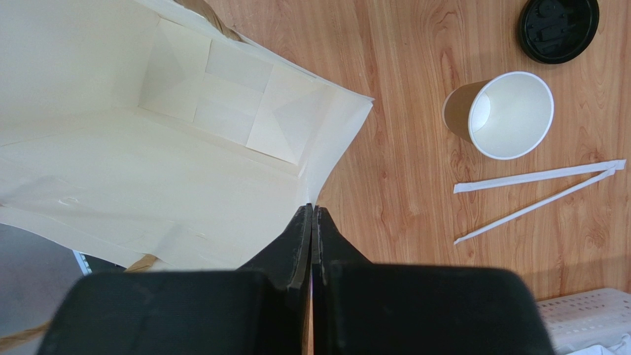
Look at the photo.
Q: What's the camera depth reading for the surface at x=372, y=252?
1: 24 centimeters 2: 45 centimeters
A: 2
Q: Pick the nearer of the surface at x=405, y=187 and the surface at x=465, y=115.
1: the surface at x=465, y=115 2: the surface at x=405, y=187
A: 1
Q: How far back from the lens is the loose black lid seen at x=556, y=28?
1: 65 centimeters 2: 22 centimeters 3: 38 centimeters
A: 3
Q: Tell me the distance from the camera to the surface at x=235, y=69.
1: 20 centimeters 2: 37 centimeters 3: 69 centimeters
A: 2
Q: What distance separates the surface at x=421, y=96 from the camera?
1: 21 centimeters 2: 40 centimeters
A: 2
